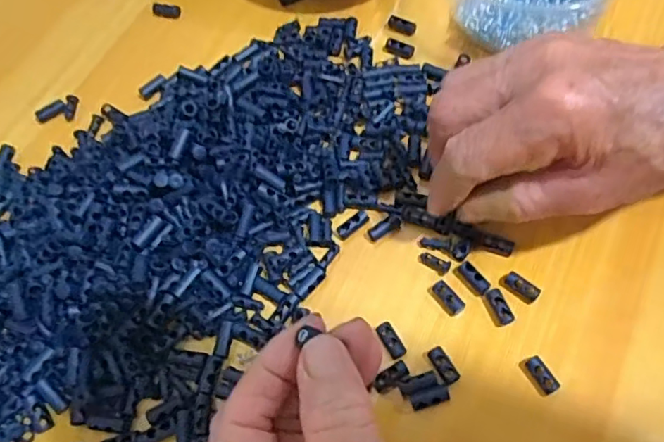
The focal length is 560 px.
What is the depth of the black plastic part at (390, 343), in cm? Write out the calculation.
Opposite edges: (381, 323), (401, 358)
Real span ≈ 2.0 cm
Span in the image = √((401 − 381)² + (358 − 323)²) = 40 px
Depth = focal length × real span ÷ span in the image = 560 × 2.0 ÷ 40 = 28.0 cm
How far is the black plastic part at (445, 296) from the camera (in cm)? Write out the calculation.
Opposite edges: (434, 283), (460, 313)
Real span ≈ 2.0 cm
Span in the image = √((460 − 434)² + (313 − 283)²) = 40 px
Depth = focal length × real span ÷ span in the image = 560 × 2.0 ÷ 40 = 28.0 cm
